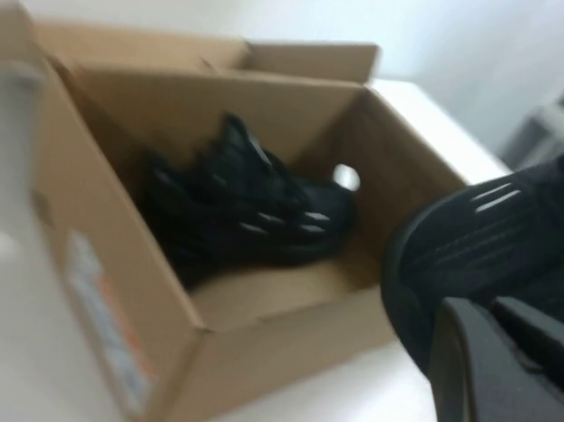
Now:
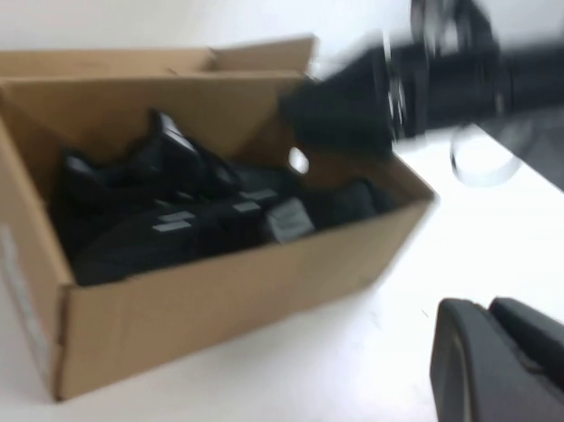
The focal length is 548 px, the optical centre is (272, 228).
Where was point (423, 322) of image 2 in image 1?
hidden
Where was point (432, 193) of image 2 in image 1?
hidden
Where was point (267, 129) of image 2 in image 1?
[324, 143]
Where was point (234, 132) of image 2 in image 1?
[291, 142]
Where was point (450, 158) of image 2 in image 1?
hidden
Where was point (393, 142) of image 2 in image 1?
moved
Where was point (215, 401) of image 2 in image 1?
out of view
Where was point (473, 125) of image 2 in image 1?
moved
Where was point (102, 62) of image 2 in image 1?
[154, 51]
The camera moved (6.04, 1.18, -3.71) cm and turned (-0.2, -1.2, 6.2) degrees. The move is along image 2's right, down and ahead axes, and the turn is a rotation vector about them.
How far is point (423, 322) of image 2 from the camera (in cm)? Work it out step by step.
Same point in image 1: hidden, so can't triangulate
Depth ≈ 53.6 cm
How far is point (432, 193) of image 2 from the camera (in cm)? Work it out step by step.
Same point in image 1: hidden, so can't triangulate
Depth ≈ 46.8 cm
